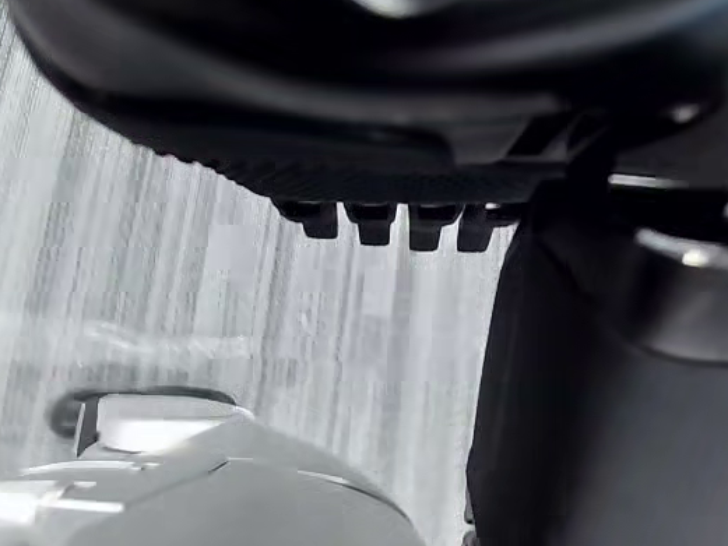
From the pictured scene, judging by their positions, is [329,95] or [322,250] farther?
[322,250]

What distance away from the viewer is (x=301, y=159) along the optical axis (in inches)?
2.47

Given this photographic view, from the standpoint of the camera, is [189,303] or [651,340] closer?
[651,340]

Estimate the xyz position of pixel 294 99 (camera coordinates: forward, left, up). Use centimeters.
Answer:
(5.3, 0.8, 2.1)

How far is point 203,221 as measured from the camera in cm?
62.7

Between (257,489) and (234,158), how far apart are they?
200mm

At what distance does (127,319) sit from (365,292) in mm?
327

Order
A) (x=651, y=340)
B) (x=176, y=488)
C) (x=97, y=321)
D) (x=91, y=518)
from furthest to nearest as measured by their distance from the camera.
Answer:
(x=97, y=321), (x=176, y=488), (x=91, y=518), (x=651, y=340)

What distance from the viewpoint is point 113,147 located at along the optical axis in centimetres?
62.3

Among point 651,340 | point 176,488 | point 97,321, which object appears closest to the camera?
point 651,340

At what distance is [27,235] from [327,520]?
1.913 ft

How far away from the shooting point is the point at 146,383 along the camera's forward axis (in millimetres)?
577

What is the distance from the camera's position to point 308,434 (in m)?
0.610

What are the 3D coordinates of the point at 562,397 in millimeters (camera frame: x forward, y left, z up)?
(47, -24, -15)

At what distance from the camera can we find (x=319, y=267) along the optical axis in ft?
2.141

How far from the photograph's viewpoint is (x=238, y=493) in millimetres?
202

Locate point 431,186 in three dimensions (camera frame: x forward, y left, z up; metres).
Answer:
(0.066, -0.011, 0.014)

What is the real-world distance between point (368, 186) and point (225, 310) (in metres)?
0.581

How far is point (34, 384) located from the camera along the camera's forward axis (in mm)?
557

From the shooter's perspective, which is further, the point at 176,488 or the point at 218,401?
the point at 218,401

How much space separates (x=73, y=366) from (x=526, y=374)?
25.80 inches

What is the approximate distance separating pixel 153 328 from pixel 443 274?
442mm

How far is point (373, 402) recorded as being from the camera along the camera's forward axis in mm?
643
